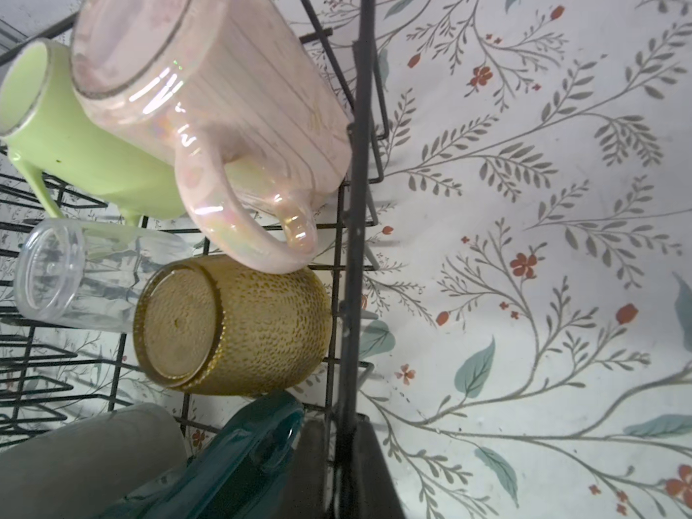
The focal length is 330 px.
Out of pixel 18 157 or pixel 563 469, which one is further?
pixel 18 157

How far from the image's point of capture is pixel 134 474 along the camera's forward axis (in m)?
0.20

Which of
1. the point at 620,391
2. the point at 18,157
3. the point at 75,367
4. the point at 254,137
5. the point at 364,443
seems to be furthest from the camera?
the point at 75,367

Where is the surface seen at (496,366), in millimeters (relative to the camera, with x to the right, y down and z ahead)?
(81, 54, 181)

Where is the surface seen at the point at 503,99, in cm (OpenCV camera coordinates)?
(9.6, -9.1, 20.3)

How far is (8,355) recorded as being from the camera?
14.77 inches

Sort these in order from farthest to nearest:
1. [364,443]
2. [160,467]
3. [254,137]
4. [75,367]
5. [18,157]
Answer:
[75,367] → [160,467] → [18,157] → [254,137] → [364,443]

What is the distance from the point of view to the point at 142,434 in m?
0.21

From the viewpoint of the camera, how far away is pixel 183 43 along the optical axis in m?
0.11

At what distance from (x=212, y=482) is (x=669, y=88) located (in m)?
0.28

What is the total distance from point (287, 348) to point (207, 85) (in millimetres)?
115

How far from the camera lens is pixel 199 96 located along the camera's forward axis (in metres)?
0.11

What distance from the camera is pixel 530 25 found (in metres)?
0.20

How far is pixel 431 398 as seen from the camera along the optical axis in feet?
0.63

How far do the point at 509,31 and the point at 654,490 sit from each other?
0.779 feet

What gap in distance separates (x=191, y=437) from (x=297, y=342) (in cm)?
14.9

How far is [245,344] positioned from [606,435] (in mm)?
173

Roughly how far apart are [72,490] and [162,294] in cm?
12.1

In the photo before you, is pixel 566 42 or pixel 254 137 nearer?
pixel 254 137

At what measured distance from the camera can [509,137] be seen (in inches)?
7.79

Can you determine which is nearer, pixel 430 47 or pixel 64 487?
pixel 64 487

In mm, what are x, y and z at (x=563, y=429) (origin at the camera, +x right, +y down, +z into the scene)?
(106, 77, 166)

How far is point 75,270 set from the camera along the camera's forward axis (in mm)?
185
